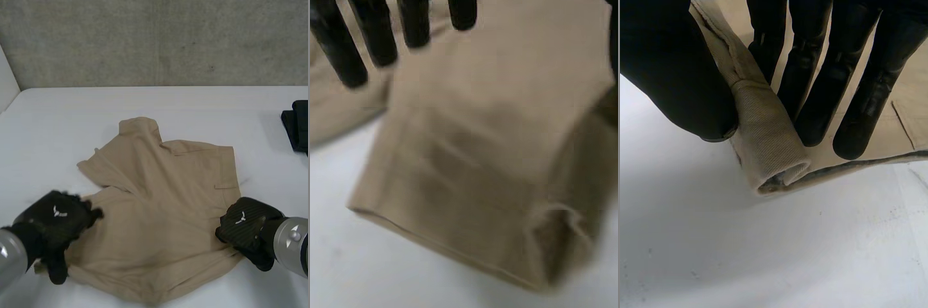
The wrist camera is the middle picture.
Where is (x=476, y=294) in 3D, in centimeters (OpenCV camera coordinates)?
(0.8, 8.7, 19.6)

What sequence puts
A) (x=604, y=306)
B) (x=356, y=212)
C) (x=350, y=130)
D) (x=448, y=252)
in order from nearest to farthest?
1. (x=604, y=306)
2. (x=448, y=252)
3. (x=356, y=212)
4. (x=350, y=130)

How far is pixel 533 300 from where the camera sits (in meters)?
0.180

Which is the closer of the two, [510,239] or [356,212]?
[510,239]

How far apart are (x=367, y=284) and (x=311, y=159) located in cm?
16.4

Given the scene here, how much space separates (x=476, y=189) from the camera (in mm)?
224

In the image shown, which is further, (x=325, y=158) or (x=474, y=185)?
(x=325, y=158)

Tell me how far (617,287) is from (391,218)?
15.8cm

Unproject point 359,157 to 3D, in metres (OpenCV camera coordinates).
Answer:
(-0.100, 0.004, 0.303)

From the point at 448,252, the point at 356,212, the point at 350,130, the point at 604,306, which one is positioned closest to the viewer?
the point at 604,306

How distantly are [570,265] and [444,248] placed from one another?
0.267 feet

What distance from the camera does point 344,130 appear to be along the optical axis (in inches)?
13.14

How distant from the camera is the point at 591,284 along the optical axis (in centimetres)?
17.3

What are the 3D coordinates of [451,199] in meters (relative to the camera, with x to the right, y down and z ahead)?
(-0.009, 0.033, 0.228)

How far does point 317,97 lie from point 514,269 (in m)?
0.308

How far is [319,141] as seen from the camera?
345 millimetres

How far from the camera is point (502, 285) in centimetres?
19.0

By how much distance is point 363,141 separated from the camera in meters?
0.313

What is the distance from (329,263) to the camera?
0.821 ft

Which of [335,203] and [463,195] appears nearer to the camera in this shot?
[463,195]

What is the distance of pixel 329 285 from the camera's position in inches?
9.40

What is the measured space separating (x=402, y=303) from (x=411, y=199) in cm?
7.2

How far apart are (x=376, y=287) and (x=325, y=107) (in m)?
0.218
